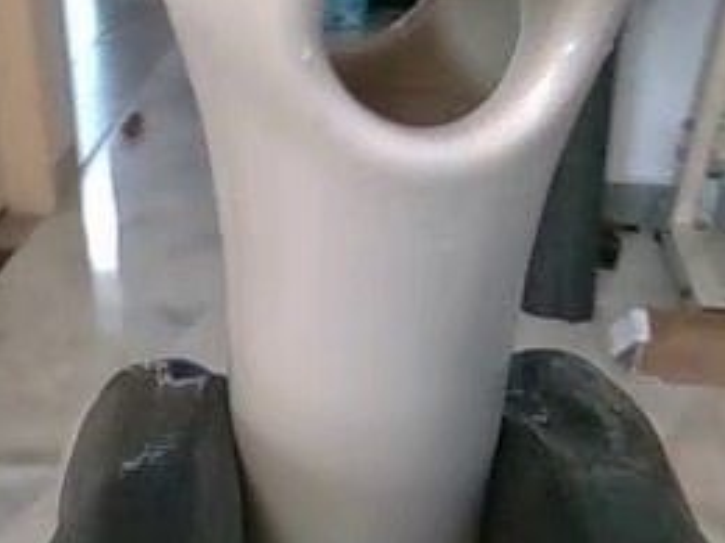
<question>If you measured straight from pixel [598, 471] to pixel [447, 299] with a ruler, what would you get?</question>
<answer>about 0.018 m</answer>
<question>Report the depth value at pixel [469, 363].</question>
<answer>about 0.080 m</answer>
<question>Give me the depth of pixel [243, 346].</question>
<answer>about 0.081 m</answer>
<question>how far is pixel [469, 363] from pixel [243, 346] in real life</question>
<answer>about 0.016 m</answer>
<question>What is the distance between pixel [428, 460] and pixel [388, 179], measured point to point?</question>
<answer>about 0.022 m</answer>
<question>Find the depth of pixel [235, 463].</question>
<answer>about 0.078 m</answer>
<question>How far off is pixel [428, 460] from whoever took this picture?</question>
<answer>about 0.080 m</answer>
